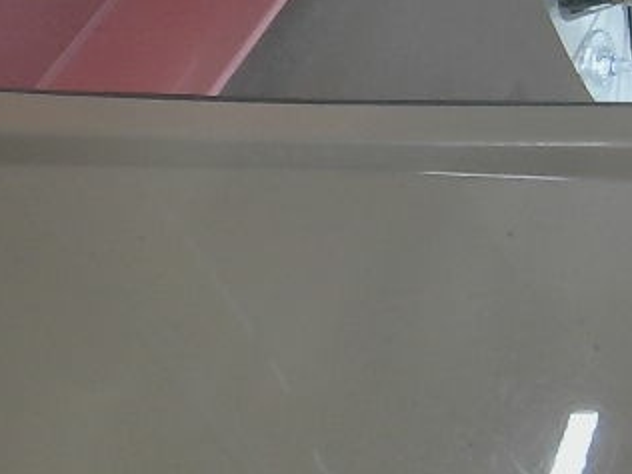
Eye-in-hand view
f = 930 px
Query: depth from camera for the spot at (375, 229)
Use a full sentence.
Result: The photo places the spot at (375, 229) at a depth of 0.249 m.
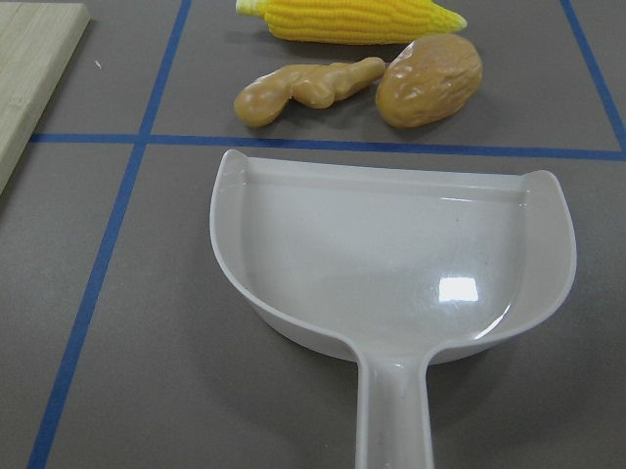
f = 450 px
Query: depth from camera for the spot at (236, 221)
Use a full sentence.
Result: The photo places the spot at (236, 221) at a depth of 0.326 m.
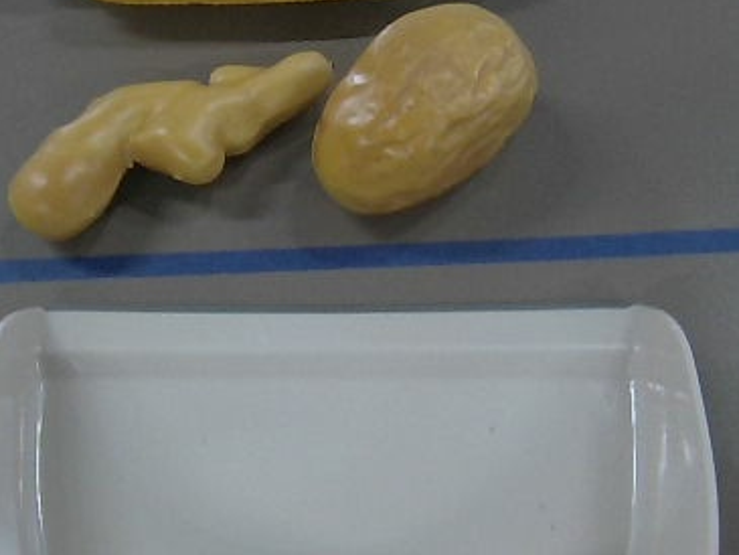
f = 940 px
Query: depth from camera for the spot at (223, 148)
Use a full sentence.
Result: The photo places the spot at (223, 148) at a depth of 0.356 m.
